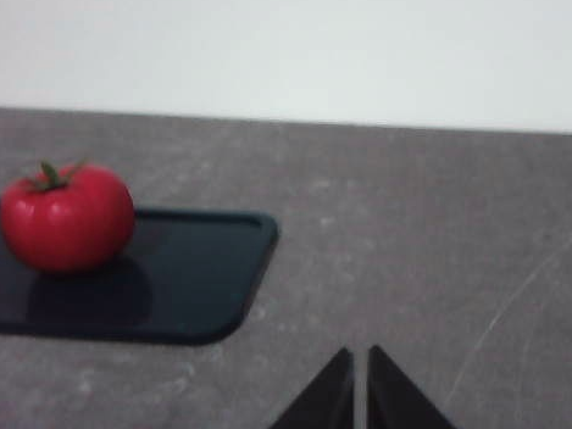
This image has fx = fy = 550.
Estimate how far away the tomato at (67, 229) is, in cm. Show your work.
Physical size ~ 7.2 cm
Endpoints: (67, 167), (67, 272)
Apparent size = 272 - 167 = 105 px
Distance from the camera = focal length * physical size / apparent size = 550 * 7.2 / 105 = 37.7 cm
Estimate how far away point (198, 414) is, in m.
0.282
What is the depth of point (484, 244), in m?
0.447
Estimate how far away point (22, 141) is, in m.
0.621
